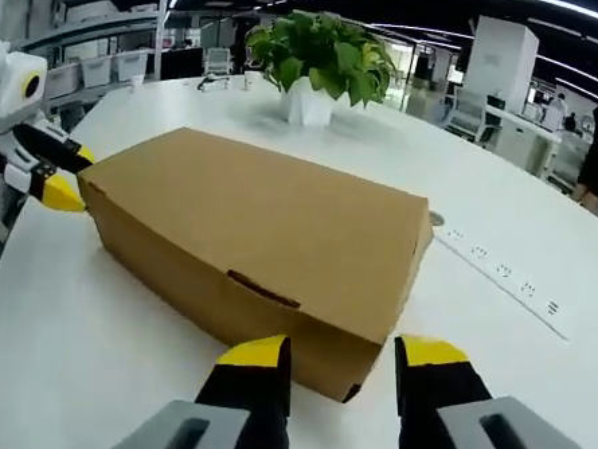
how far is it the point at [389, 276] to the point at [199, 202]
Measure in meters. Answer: Approximately 0.131 meters
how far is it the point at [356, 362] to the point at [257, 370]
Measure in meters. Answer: Approximately 0.057 meters
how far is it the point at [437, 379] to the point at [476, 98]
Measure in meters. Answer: Approximately 3.358 meters
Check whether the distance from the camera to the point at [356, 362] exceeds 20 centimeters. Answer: No
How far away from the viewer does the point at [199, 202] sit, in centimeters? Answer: Approximately 18.7 centimeters
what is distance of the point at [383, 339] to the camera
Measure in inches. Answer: Approximately 4.3 inches
